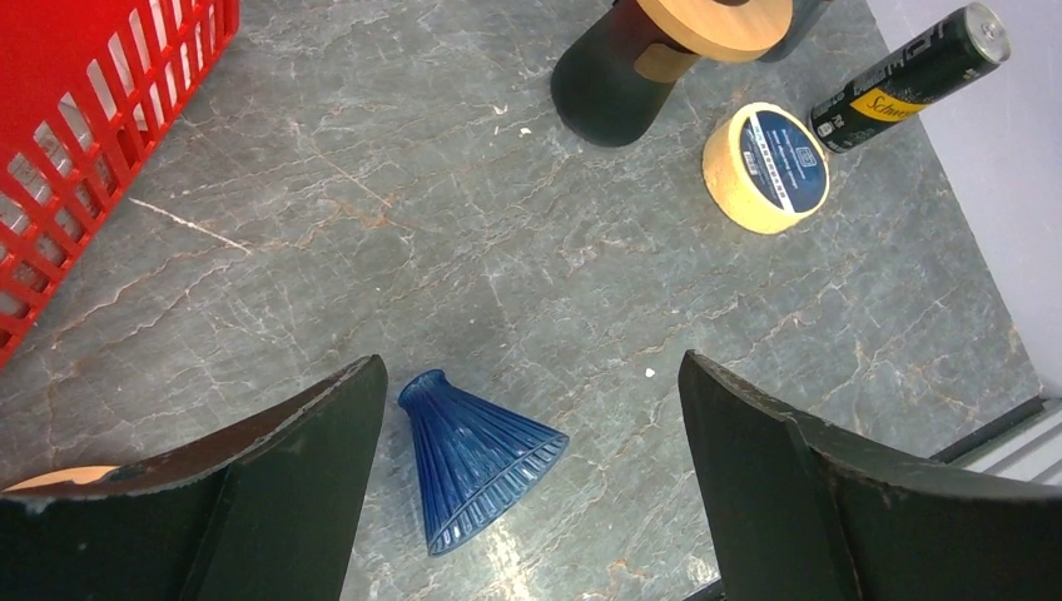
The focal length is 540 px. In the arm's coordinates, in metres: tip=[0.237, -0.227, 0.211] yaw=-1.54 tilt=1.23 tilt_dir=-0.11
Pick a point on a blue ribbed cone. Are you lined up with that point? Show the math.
Blue ribbed cone: at (476, 457)
Spot straight below the gripper: (425, 426)
Gap right in the picture ≈ 0.022 m
Gap up in the picture ≈ -0.018 m
Picture right, in the arm's axes = (cos(yaw), sin(yaw)) = (cos(-1.54), sin(-1.54)) = (0.031, -1.000)
Picture up, in the arm's axes = (-sin(yaw), cos(yaw)) = (1.000, 0.031)
Move = gap right · picture right + gap up · picture up = 0.022 · (0.031, -1.000) + (-0.018) · (1.000, 0.031) = (-0.017, -0.023) m
Goal = tip + move = (0.237, -0.227) + (-0.017, -0.023) = (0.220, -0.250) m
Distance to move = √((-0.017)² + (-0.023)²) = 0.029 m
Lined up (within 0.02 m)? 0.029 ≥ 0.02, so no
